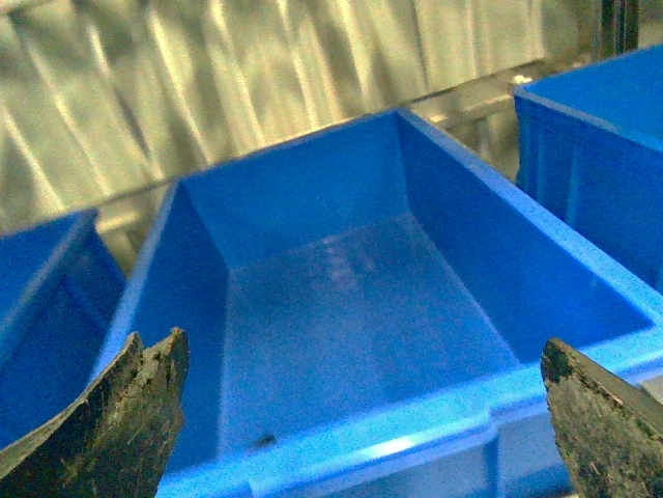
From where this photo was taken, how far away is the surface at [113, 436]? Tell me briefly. Somewhere near 7.2 cm.
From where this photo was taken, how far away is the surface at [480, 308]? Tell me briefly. Somewhere near 48.5 cm.
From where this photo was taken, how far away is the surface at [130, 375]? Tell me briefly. Somewhere near 8.2 cm.
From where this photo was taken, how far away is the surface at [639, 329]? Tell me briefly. Somewhere near 22.1 cm.
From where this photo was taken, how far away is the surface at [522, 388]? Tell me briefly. Somewhere near 19.6 cm.
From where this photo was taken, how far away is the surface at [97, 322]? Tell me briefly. Somewhere near 54.0 cm.
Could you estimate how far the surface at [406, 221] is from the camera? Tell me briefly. Roughly 68.0 cm from the viewpoint.
